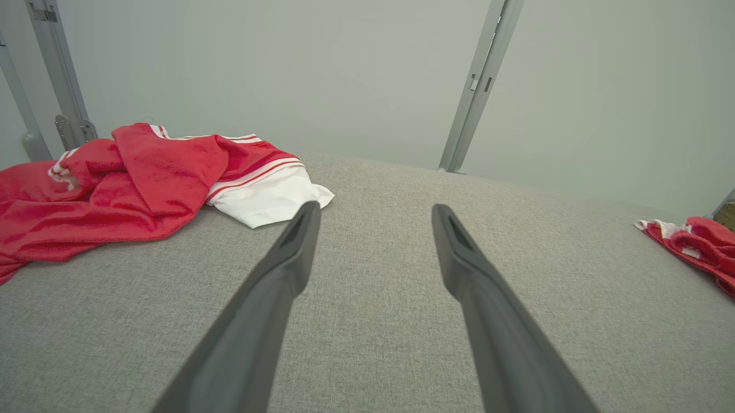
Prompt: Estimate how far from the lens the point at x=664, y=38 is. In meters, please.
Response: Its depth is about 0.554 m.

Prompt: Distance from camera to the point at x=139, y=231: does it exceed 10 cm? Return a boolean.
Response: true

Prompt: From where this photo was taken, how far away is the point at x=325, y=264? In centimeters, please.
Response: 23.5 cm, roughly.

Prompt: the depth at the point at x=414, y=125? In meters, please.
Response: 0.676 m or so.

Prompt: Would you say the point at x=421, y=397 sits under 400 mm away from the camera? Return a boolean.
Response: true

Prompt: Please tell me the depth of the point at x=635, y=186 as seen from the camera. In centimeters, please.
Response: It's 74.0 cm away.

